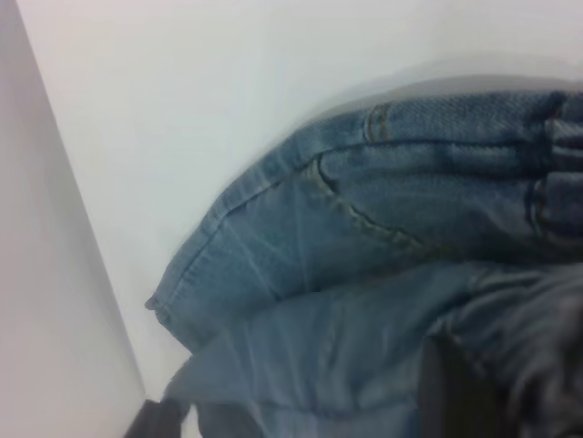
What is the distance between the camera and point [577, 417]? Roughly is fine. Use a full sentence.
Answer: From the lens, point [577, 417] is about 0.11 m away.
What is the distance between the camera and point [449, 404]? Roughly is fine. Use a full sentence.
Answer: From the lens, point [449, 404] is about 0.09 m away.
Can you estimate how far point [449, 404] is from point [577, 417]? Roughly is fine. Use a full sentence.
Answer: From point [577, 417] to point [449, 404] it is 0.03 m.
